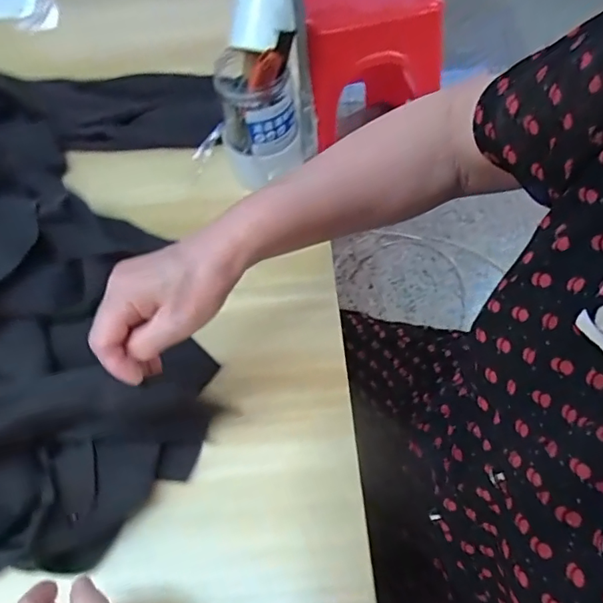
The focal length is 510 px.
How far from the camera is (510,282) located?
29.0cm

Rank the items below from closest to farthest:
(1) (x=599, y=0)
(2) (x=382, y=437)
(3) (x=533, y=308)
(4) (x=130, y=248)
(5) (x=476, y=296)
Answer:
(3) (x=533, y=308) < (4) (x=130, y=248) < (2) (x=382, y=437) < (5) (x=476, y=296) < (1) (x=599, y=0)

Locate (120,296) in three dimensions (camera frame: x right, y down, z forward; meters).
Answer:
(-0.110, -0.001, 0.311)

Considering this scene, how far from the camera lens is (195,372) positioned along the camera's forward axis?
1.483 feet

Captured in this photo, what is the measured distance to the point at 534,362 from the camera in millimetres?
265

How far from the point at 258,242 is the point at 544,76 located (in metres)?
0.183

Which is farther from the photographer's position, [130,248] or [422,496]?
[130,248]

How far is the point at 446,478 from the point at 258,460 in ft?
0.502

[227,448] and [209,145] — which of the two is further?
[209,145]

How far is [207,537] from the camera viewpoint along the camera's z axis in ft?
1.246

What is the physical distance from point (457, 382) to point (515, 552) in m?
0.189

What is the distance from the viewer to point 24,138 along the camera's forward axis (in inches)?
23.53

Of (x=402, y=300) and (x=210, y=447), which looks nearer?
(x=210, y=447)

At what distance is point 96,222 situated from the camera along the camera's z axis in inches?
19.23

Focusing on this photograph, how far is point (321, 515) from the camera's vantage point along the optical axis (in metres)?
0.388

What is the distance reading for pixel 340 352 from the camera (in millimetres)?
468

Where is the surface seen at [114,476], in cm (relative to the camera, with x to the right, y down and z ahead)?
(-14.8, 14.0, 38.8)

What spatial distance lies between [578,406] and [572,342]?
31 mm

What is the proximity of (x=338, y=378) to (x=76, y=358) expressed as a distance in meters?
0.224

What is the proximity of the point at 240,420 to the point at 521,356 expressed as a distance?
0.247 meters

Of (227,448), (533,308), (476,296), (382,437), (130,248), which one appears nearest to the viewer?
(533,308)

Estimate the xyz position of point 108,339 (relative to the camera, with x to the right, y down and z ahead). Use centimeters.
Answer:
(-12.1, 2.5, 31.7)

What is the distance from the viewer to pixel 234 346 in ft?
1.558
